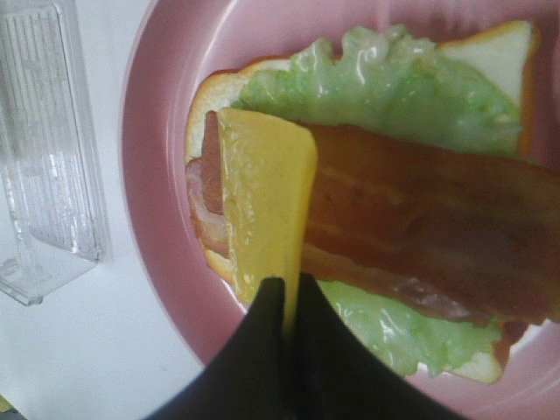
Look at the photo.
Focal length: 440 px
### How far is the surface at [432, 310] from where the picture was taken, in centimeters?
13.5 centimeters

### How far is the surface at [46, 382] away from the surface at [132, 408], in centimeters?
15.4 centimeters

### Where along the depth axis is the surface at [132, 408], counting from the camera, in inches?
13.0 inches

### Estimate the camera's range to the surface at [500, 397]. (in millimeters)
155 millimeters

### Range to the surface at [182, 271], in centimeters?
20.9 centimeters

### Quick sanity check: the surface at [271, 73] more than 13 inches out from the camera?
No

